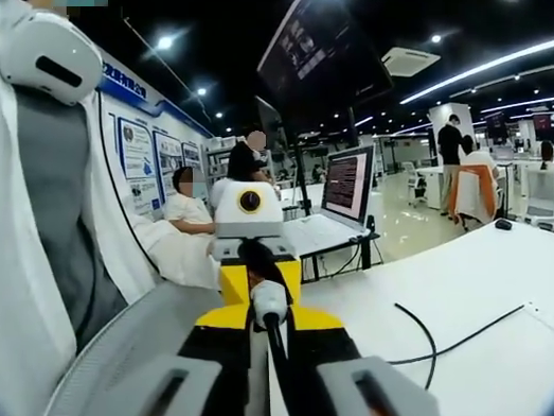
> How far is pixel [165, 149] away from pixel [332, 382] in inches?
122.7
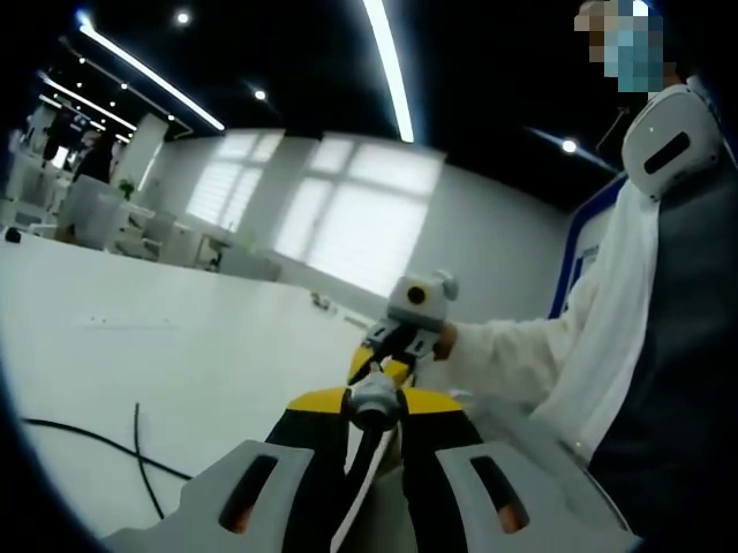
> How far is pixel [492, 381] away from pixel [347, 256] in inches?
90.8
